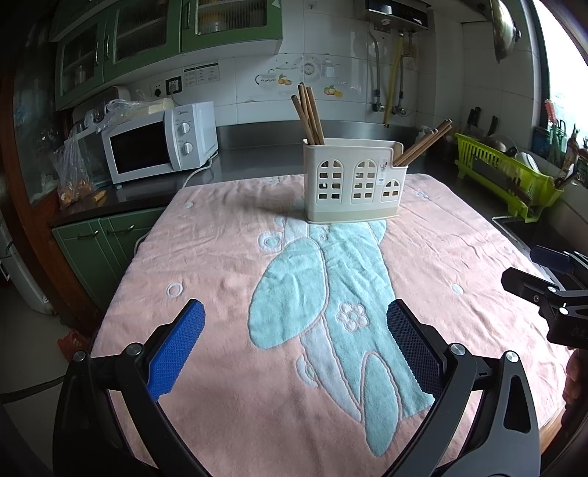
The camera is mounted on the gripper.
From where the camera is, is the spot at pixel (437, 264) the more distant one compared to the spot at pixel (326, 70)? No
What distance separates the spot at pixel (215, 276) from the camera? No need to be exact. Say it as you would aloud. Twelve inches
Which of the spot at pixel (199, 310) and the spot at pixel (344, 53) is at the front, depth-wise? The spot at pixel (199, 310)
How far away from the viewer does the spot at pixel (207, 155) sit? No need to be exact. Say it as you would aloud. Thirty-two inches
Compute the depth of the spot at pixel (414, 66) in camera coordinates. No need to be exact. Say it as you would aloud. Thirty-four inches
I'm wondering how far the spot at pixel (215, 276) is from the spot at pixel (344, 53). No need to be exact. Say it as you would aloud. Forty-six inches
